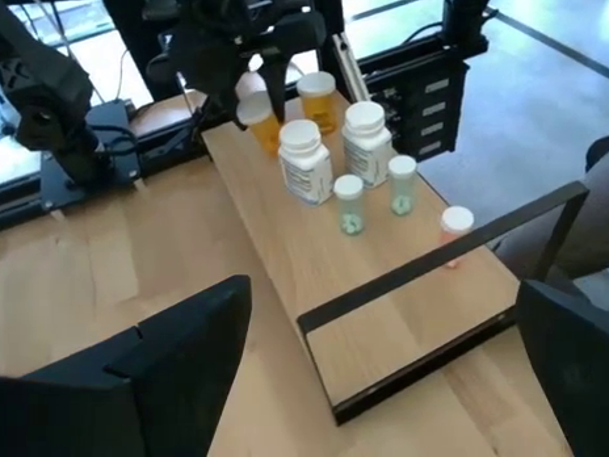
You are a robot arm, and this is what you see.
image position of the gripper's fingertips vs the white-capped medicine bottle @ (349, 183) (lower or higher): lower
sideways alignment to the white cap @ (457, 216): right 8 cm
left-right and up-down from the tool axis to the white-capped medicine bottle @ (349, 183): left 1 cm and down 4 cm
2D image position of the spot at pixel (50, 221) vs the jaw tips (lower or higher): higher
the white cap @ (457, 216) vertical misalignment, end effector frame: down 6 cm
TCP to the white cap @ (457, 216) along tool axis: 24 cm
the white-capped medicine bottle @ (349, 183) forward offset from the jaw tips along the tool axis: 29 cm
